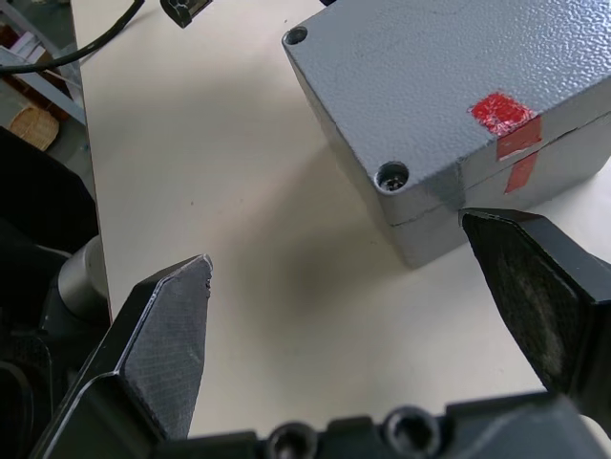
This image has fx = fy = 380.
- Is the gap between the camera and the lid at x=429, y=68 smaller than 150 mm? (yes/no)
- Yes
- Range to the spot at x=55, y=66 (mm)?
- Roughly 261 mm
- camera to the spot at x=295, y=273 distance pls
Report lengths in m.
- Roughly 0.146 m
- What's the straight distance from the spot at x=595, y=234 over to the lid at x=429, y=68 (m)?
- Roughly 0.080 m
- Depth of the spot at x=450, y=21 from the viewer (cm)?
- Roughly 10.2 cm
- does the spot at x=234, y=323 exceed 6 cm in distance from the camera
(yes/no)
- Yes
